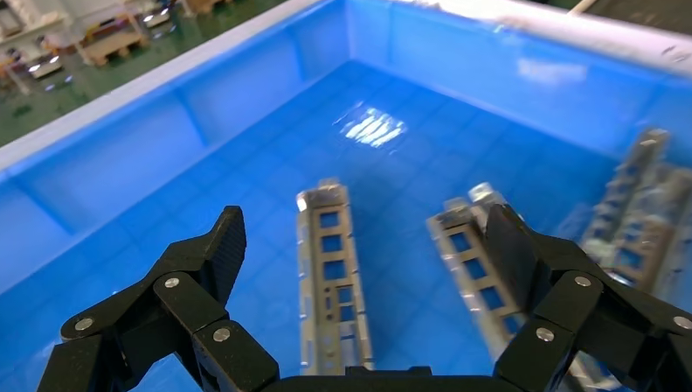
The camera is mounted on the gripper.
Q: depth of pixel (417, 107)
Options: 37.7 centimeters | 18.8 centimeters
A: 37.7 centimeters
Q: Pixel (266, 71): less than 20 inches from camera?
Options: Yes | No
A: Yes
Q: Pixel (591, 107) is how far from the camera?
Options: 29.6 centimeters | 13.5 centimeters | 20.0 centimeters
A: 29.6 centimeters
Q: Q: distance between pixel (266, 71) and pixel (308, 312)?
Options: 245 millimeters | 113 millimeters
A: 245 millimeters
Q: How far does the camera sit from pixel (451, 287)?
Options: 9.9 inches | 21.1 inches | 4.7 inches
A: 9.9 inches
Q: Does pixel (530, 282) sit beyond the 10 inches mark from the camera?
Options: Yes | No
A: No
